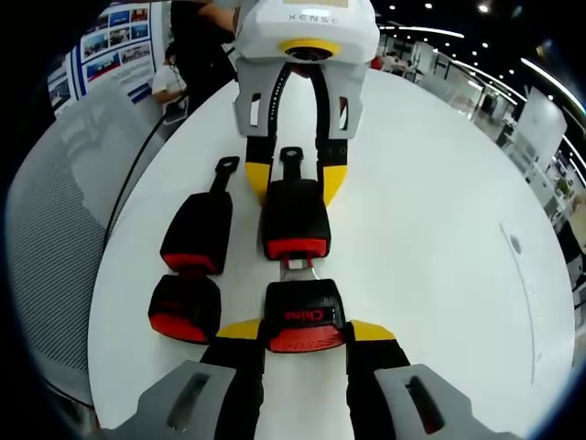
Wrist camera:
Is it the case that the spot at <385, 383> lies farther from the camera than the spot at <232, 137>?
No
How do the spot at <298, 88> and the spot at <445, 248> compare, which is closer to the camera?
Between the spot at <298, 88> and the spot at <445, 248>, the one closer to the camera is the spot at <445, 248>.
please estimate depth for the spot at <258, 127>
The spot at <258, 127> has a depth from the camera of 13.2 cm.
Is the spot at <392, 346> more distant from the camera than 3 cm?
Yes
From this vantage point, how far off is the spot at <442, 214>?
The distance from the camera to the spot at <442, 214> is 20.0 cm.
